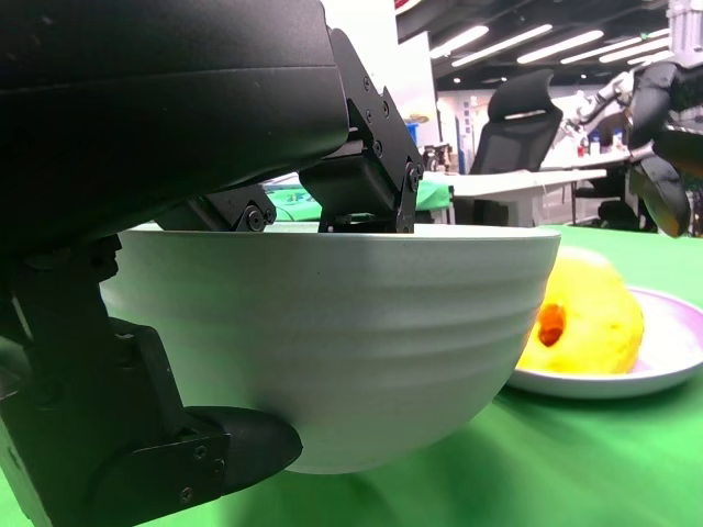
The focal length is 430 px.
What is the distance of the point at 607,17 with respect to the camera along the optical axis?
4.136m

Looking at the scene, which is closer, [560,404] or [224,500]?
[224,500]

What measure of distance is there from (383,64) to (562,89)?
408.5 centimetres

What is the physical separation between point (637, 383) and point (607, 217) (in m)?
2.761

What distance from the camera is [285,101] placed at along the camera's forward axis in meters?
0.063

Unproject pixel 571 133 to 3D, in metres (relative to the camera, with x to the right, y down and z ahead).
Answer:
(1.039, -0.640, 2.091)

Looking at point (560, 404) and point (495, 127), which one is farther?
point (495, 127)

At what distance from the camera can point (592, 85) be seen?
14.818 feet

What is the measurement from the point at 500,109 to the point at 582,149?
3.068 ft

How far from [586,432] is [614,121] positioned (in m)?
2.569

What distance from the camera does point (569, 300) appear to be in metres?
0.274

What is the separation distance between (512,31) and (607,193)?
2.667m

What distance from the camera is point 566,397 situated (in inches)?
9.99

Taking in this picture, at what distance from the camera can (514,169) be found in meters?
1.743

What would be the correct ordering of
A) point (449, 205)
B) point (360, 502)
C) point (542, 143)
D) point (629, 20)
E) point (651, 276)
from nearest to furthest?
point (360, 502) < point (651, 276) < point (449, 205) < point (542, 143) < point (629, 20)

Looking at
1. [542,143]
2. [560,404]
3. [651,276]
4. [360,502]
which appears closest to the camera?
[360,502]

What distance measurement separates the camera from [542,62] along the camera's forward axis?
14.902 feet

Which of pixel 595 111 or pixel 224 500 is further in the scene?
pixel 595 111

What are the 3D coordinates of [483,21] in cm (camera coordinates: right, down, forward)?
(125.6, -244.6, 430.1)

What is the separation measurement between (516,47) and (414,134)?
4257 millimetres

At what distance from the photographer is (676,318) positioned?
1.058 ft

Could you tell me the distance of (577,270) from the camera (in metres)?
0.278

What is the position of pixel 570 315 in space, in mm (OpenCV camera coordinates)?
(133, 32, 270)
